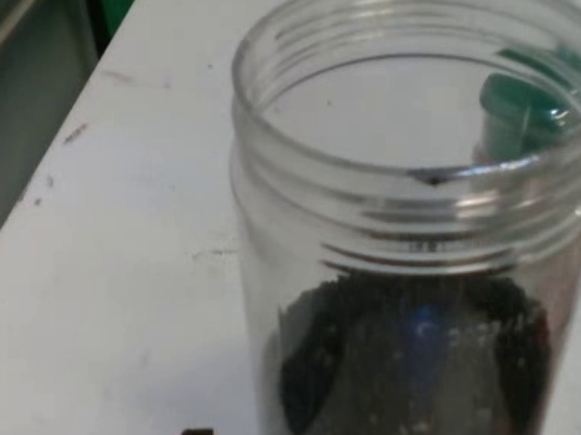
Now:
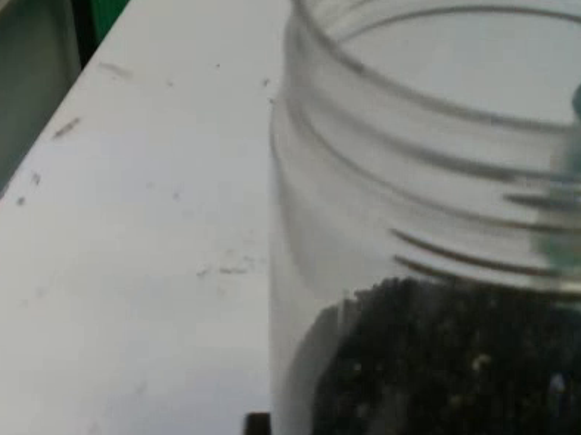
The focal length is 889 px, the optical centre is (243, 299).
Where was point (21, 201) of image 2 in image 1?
[38, 202]
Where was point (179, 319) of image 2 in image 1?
[176, 298]
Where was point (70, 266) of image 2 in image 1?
[81, 257]
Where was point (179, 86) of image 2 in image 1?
[175, 87]
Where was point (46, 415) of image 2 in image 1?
[65, 385]
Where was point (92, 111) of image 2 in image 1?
[97, 116]
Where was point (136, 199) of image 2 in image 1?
[138, 195]
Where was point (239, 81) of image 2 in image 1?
[229, 79]
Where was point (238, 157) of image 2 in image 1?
[227, 150]
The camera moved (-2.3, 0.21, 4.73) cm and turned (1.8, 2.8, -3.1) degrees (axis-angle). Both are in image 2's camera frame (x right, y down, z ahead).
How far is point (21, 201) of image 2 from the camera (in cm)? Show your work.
Same point in image 1: (38, 202)
Lens distortion: small
Without the rotation = (38, 202) rotated by (-1.8, -2.8, 3.1) degrees = (-3, 217)
Disparity in x = -3 - 21 = -24 px
Pixels from centre = -3 - 243 = -246 px
Depth = (focal length · move right - pixels from centre · move ahead) / disparity = (889 · (-2.3) - (-246) · 4.73) / (-24) = (-2044.7 - (-1163.58)) / (-24) = -881.12 / (-24) = 36.7 cm
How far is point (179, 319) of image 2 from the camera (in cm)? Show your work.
Same point in image 1: (176, 298)
Lens distortion: small
Without the rotation = (176, 298) rotated by (-1.8, -2.8, 3.1) degrees = (131, 321)
Disparity in x = 131 - 179 = -48 px
Pixels from centre = 131 - 243 = -112 px
Depth = (focal length · move right - pixels from centre · move ahead) / disparity = (889 · (-2.3) - (-112) · 4.73) / (-48) = (-2044.7 - (-529.76)) / (-48) = -1514.94 / (-48) = 31.6 cm
